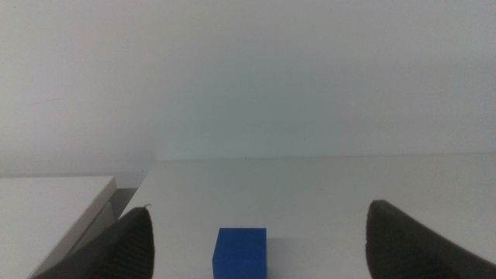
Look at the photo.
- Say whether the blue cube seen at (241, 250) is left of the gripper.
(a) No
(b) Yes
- b
